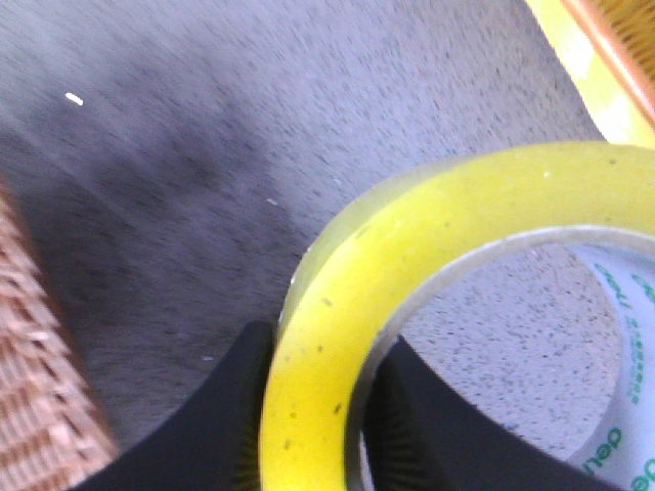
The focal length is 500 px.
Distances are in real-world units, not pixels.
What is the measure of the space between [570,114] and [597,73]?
71 millimetres

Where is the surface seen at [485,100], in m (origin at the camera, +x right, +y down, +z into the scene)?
(0.092, -0.071, 0.293)

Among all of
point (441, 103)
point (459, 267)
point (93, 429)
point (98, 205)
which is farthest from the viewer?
point (441, 103)

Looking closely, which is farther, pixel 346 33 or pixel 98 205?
pixel 346 33

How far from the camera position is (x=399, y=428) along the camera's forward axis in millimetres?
78

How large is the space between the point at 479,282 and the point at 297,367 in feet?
0.68

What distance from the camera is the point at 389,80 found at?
0.967 feet

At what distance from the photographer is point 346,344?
3.24 inches

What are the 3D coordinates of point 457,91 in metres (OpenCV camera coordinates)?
(0.076, -0.077, 0.294)

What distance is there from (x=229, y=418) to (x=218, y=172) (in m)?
0.22

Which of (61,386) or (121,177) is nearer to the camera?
(61,386)

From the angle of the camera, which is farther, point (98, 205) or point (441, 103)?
point (441, 103)

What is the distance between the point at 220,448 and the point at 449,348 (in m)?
0.22

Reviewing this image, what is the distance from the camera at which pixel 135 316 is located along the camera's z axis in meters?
0.26

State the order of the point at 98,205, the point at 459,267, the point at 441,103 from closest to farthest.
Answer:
the point at 459,267, the point at 98,205, the point at 441,103

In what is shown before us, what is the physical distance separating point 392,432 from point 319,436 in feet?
0.04

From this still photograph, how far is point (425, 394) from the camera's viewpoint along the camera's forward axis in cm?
7.7

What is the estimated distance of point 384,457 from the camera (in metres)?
0.09

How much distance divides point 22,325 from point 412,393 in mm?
172

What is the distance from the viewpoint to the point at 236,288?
26.4cm

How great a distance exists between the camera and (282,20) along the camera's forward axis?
11.76 inches

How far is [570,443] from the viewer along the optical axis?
0.822ft

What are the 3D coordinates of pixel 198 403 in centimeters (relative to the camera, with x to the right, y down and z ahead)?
(-2.0, 2.7, 7.7)
